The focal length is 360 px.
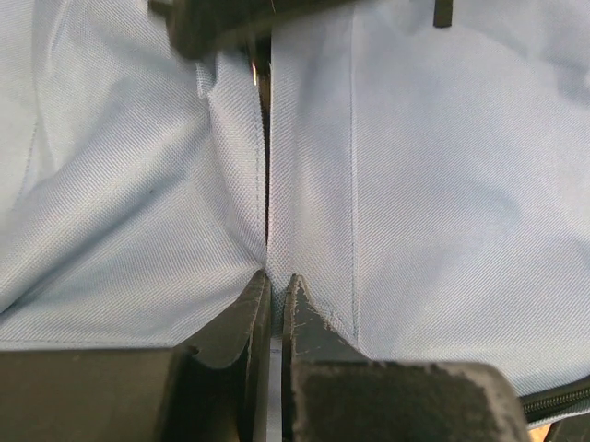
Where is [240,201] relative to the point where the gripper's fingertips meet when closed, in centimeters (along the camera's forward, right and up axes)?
(0.1, -1.7, 3.4)

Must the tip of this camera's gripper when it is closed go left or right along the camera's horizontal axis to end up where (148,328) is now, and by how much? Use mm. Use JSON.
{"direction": "left", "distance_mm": 57}

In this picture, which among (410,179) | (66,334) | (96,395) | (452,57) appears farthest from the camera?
(452,57)

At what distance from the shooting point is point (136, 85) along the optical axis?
0.169 m

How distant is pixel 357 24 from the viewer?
0.630 ft

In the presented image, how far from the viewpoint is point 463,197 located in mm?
190

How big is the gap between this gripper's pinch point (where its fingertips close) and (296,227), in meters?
0.026

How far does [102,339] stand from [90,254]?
0.122 feet

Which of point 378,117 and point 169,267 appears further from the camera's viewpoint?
point 378,117

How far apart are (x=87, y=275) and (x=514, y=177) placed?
22.1cm

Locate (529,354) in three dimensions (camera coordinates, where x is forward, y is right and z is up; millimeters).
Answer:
(171, 110, -63)

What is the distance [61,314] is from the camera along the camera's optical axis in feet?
0.500

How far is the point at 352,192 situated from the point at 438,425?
0.151 meters

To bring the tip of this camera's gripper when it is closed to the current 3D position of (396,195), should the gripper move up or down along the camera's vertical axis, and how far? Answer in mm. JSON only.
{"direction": "up", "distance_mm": 39}

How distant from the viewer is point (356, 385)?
0.032 metres

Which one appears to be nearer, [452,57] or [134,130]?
[134,130]

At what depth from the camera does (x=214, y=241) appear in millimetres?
161

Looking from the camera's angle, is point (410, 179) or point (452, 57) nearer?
point (410, 179)

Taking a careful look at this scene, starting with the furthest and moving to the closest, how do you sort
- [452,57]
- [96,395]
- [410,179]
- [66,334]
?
[452,57], [410,179], [66,334], [96,395]

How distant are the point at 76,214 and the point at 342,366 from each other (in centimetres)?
15.3

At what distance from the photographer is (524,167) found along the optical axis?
0.199 meters

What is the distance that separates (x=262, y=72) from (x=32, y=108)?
0.117m

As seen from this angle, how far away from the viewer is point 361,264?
0.549ft

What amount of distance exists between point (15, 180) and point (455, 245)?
0.217m

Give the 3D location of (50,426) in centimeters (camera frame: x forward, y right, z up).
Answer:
(3.0, -2.1, -1.7)

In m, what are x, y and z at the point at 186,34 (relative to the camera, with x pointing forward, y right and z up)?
(0.130, -0.042, 0.069)

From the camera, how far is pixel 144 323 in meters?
0.153
